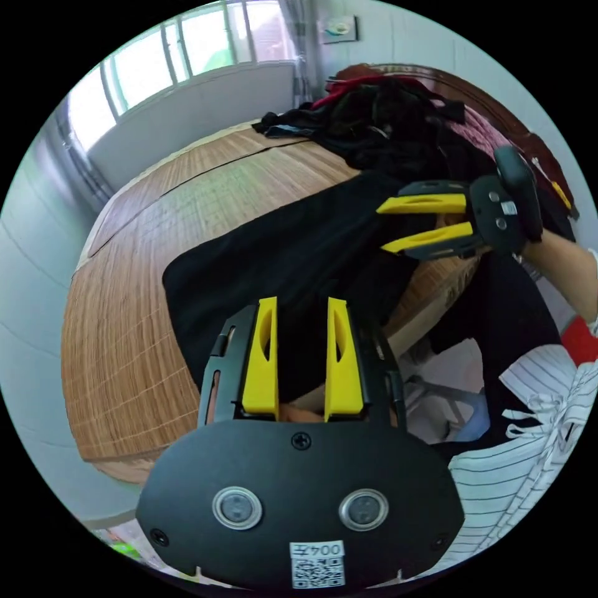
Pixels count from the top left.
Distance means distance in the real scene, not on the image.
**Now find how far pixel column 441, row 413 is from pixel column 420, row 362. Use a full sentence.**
The Euclidean distance from pixel column 420, row 362 to pixel column 441, row 413 measures 37.3 centimeters.

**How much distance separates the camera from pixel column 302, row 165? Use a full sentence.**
Seen from the camera, pixel column 302, row 165 lies at a depth of 50.4 centimeters.

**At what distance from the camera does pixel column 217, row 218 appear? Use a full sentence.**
Pixel column 217, row 218 sits 40.6 centimeters from the camera.

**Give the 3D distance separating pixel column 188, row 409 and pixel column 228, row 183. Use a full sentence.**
Between pixel column 188, row 409 and pixel column 228, row 183, the distance is 64.4 centimeters.

